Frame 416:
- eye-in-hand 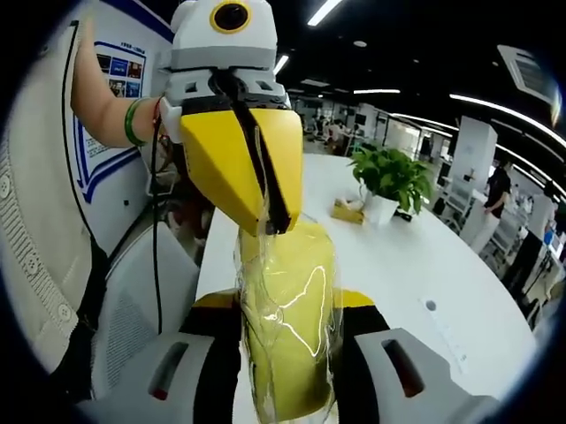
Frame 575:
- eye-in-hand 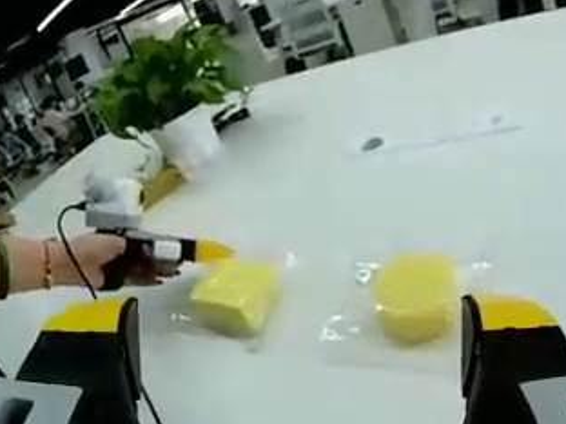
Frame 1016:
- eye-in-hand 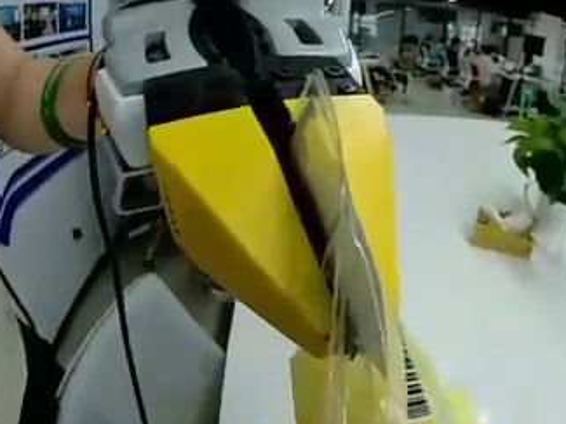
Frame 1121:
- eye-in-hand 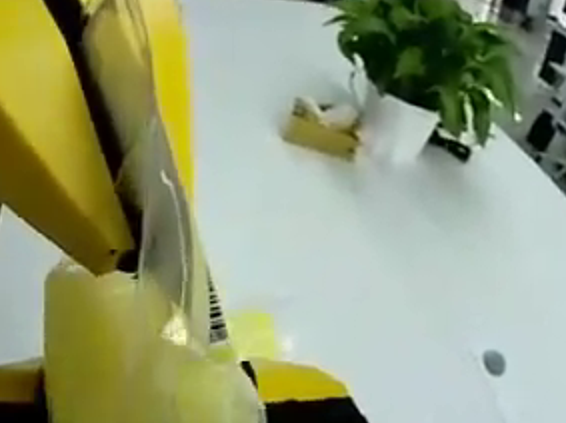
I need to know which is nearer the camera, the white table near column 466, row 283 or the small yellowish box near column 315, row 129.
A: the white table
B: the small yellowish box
A
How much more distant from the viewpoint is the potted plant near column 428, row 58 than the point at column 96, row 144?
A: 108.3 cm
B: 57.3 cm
B
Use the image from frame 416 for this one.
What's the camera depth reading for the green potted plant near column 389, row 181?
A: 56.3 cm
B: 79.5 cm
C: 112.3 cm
A
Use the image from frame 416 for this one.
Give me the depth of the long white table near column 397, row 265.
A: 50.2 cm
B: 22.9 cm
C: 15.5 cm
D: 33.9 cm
A
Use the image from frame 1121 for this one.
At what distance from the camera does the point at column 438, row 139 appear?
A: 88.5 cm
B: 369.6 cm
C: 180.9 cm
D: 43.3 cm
A
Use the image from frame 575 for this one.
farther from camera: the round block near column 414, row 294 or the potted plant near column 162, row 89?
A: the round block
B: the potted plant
B
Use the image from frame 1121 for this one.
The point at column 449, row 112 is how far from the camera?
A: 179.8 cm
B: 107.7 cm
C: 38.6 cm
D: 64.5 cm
D
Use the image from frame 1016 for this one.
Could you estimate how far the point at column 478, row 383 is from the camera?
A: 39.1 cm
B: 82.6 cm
A
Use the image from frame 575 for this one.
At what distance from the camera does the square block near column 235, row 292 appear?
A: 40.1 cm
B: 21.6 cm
A
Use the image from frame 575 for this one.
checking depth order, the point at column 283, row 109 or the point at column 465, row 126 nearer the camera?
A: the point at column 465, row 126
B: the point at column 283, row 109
A
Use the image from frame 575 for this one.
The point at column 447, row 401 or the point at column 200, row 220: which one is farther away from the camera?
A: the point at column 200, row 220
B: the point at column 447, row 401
A
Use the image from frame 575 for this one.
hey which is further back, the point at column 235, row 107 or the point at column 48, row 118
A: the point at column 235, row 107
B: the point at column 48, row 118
B
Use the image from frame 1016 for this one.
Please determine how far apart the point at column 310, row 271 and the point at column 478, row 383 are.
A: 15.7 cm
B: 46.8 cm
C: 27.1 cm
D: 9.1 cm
B
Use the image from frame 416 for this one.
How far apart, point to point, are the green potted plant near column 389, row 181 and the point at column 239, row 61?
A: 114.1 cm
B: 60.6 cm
B
